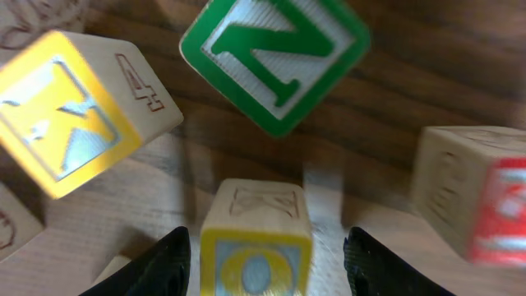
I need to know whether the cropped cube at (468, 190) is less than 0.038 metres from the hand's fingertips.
no

